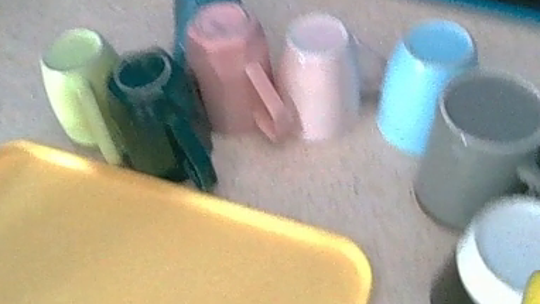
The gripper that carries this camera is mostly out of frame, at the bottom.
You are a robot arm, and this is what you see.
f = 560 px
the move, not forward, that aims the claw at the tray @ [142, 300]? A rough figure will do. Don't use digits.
seventy-eight millimetres left and two hundred sixty-eight millimetres down
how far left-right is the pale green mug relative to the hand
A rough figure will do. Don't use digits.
one hundred forty-one millimetres left
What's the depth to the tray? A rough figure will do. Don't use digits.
four hundred thirty-eight millimetres
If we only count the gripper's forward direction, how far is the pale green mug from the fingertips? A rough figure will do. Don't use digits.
three hundred eighty millimetres
